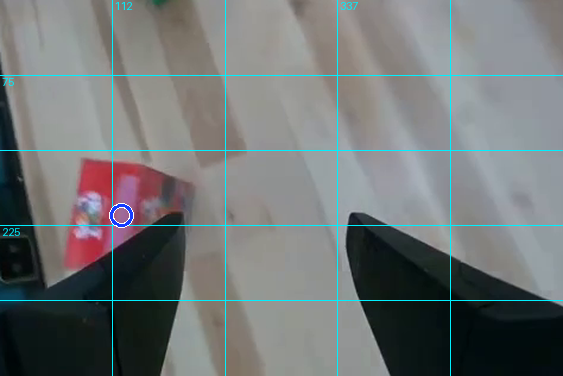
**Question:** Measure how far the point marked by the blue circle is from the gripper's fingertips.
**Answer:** Approximately 15.7 centimetres.

